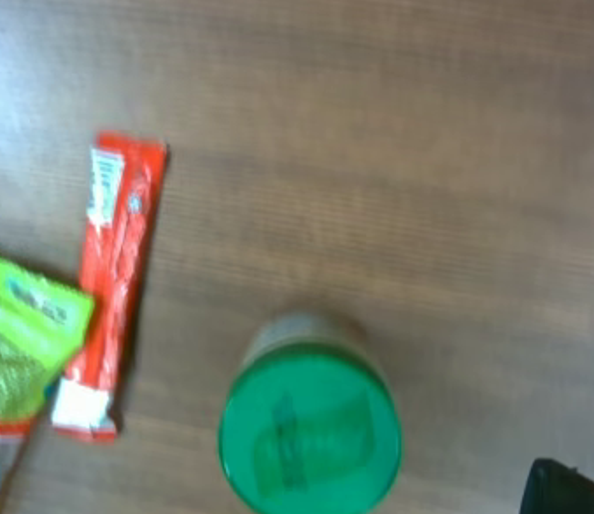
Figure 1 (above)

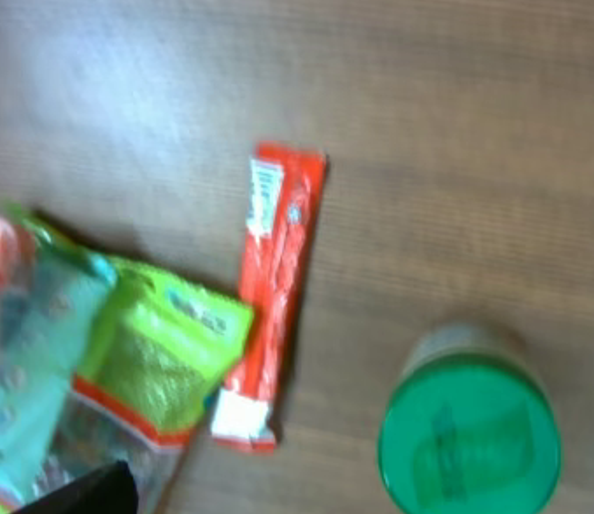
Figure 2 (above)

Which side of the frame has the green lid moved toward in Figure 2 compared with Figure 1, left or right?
right
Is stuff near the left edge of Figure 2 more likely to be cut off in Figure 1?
yes
